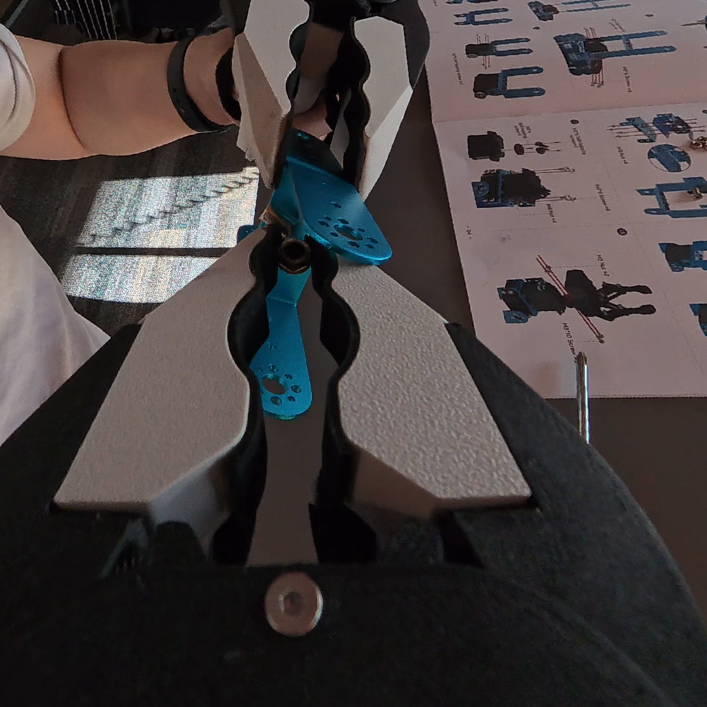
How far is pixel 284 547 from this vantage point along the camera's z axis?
0.22 meters

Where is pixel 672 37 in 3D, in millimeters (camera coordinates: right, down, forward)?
(235, -237, 342)

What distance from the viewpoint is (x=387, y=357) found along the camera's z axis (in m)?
0.09

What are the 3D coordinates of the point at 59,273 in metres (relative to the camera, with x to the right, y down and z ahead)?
(-1.135, -0.319, 1.688)

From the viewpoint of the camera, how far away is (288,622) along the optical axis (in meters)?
0.06

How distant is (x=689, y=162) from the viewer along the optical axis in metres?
0.31

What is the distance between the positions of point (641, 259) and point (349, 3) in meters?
0.21

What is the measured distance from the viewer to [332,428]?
0.08 m

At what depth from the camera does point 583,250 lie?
28.4 cm

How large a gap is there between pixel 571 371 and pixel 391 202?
14.4cm

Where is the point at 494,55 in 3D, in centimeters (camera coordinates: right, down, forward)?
(11.1, -23.7, 35.2)

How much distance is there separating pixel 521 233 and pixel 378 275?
211 millimetres

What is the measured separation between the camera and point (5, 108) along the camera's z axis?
0.31m

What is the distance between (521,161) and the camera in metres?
0.32

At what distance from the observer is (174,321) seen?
0.305 ft
